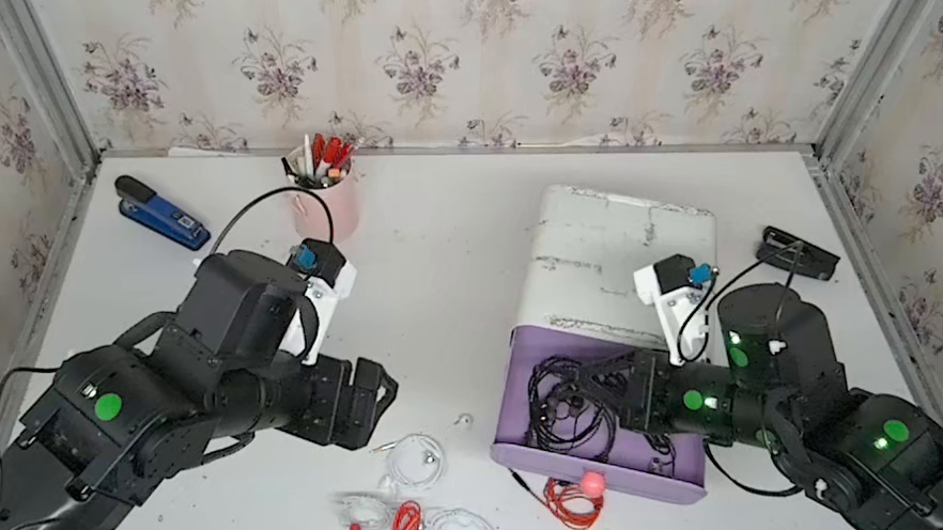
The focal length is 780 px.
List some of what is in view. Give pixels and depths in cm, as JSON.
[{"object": "purple top drawer", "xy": [546, 420], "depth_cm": 77.0}, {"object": "black wired earphones coiled", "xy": [661, 443], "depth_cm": 76.7}, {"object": "black stapler", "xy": [777, 246], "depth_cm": 109.3}, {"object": "white drawer cabinet", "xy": [587, 249], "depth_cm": 82.4}, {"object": "red wired earphones coiled", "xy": [578, 504], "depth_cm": 88.1}, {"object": "pink pen cup", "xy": [342, 198], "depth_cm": 105.1}]
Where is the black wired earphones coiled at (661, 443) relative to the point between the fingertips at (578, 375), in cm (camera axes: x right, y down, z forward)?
9.0, 7.7, 5.0
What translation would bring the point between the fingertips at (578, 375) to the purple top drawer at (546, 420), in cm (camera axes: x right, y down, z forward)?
-2.2, 5.4, 5.3
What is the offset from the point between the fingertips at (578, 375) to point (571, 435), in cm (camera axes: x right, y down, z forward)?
-0.7, 5.5, -0.1
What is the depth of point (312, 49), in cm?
113.4
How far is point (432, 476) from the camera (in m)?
0.89
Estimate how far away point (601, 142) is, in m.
1.27
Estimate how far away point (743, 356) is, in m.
0.55
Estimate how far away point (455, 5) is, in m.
1.09
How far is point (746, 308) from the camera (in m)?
0.56
